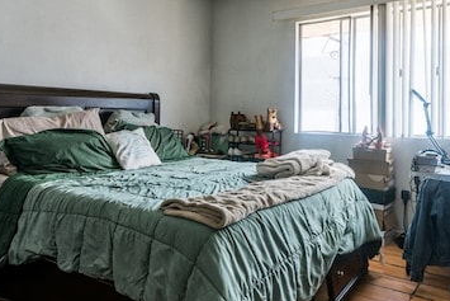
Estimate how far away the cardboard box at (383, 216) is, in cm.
327.5
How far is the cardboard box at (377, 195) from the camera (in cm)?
332.2
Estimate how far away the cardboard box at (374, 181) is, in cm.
333.0
